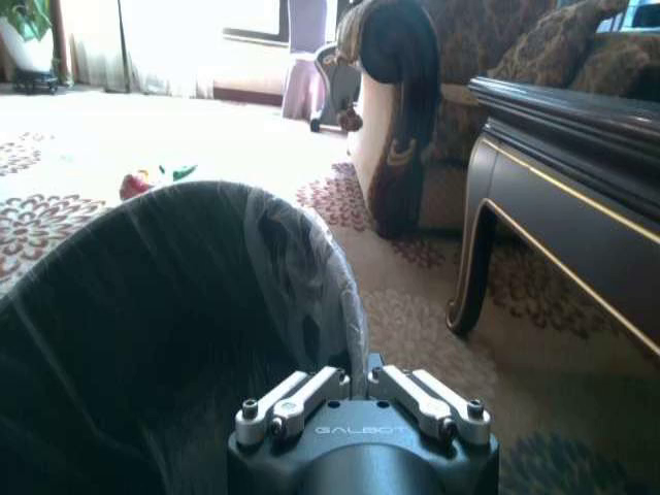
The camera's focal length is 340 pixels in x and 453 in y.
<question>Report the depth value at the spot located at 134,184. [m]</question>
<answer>1.3</answer>
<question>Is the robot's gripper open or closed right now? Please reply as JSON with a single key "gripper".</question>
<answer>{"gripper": "closed"}</answer>
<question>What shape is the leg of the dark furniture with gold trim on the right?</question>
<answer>Curved, flaring at the foot</answer>
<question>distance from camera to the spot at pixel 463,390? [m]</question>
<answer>0.8</answer>
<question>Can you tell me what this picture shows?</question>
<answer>A robot gripper reaches beside a dark, plastic-lined bin in a bright room with a floral-patterned carpet, an ornate sofa and a dark table with gold trim.</answer>
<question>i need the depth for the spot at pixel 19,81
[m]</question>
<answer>2.7</answer>
